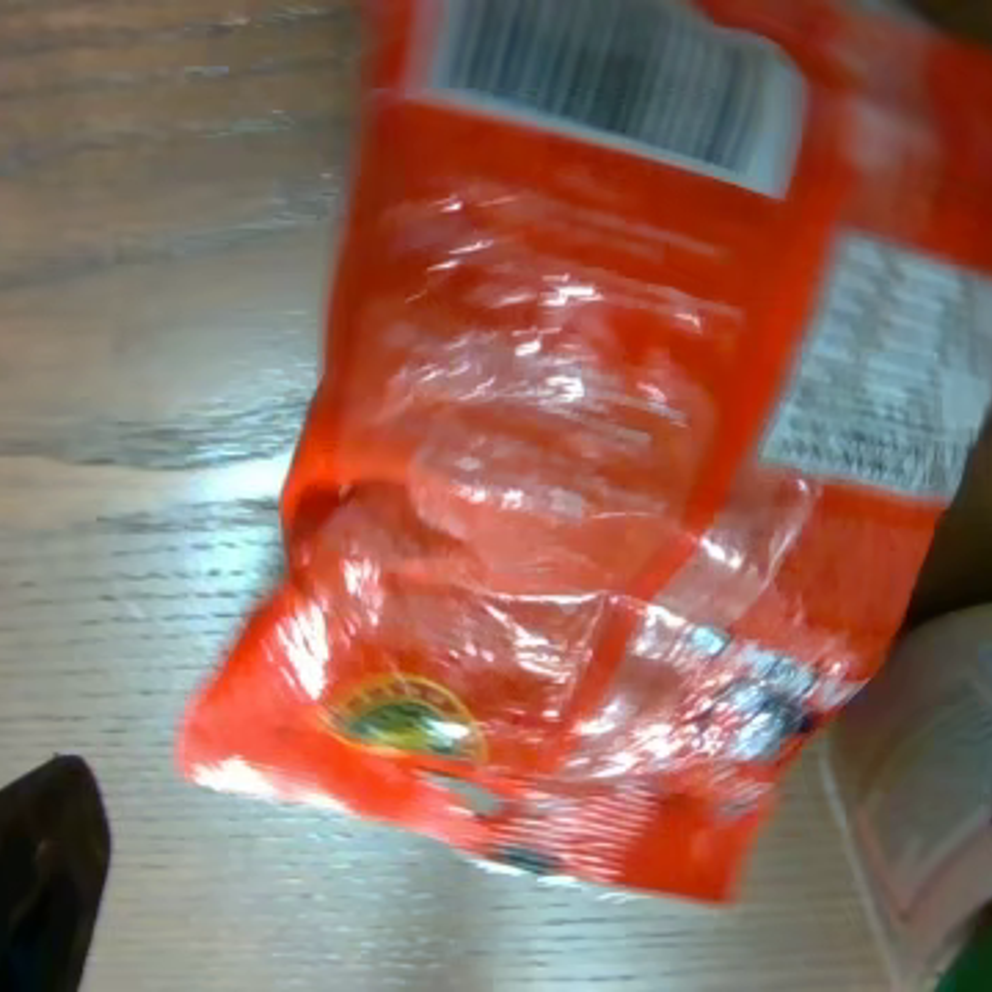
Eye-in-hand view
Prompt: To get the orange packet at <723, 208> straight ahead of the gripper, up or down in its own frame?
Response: Up.

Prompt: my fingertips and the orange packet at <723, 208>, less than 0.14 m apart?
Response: Yes.

